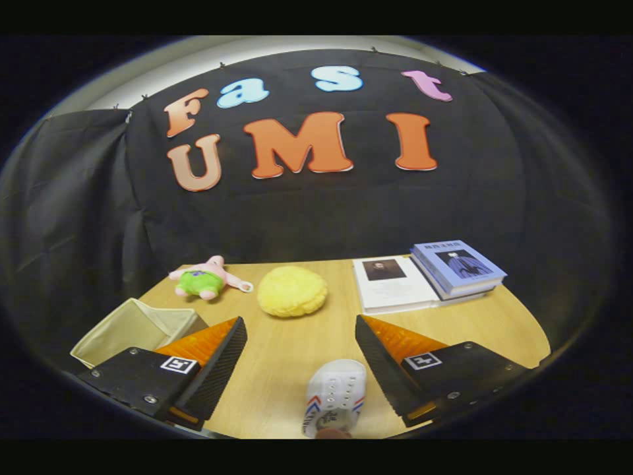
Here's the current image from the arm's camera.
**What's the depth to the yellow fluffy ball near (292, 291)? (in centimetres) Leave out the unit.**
42.2

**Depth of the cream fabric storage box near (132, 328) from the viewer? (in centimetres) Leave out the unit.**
26.5

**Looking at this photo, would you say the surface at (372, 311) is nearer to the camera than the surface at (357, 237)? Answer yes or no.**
yes

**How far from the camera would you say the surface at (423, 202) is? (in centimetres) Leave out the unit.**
71.8

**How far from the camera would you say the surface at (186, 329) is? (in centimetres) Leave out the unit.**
24.0

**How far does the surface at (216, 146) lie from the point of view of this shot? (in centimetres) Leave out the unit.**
68.1

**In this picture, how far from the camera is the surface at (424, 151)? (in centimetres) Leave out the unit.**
64.4

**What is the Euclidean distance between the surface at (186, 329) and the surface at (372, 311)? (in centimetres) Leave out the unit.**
37.3

